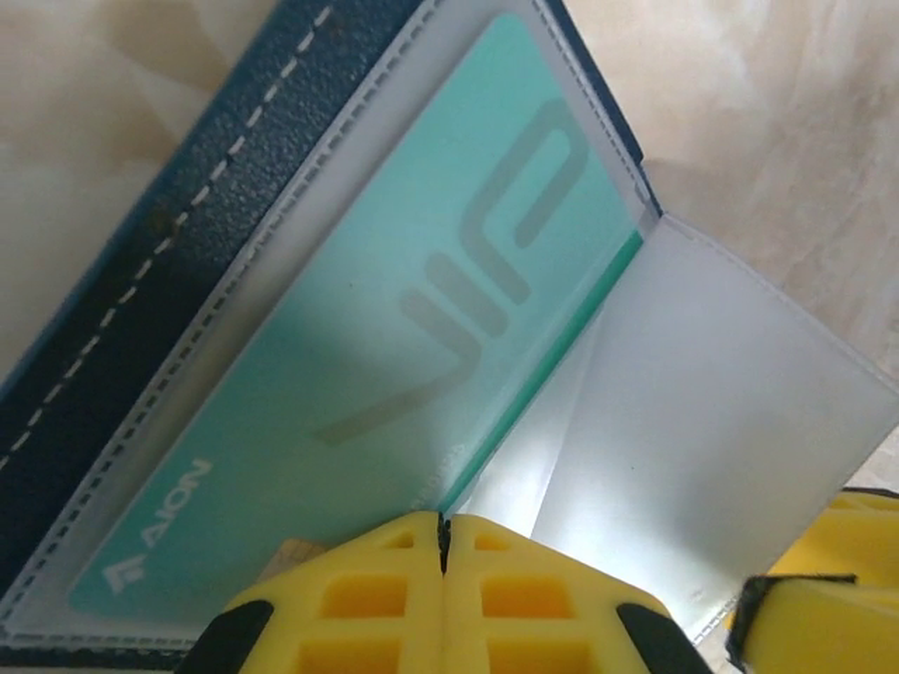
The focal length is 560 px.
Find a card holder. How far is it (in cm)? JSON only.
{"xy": [408, 218], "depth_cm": 6.9}
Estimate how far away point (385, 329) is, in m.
0.07
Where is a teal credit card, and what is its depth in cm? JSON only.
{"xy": [408, 347], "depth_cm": 7.7}
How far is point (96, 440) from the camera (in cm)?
6.2
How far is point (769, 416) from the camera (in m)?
0.10
